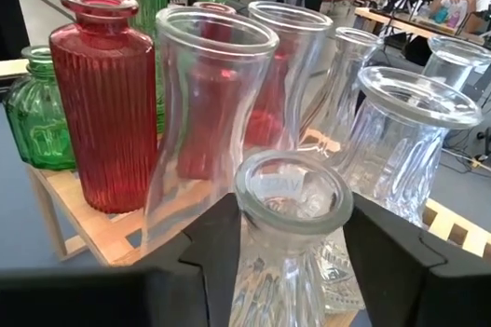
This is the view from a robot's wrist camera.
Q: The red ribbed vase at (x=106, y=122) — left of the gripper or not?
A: yes
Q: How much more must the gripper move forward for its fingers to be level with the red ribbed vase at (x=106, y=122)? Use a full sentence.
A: In the pointing direction, the distance still to close between the jaws and the red ribbed vase at (x=106, y=122) is 6.9 cm.
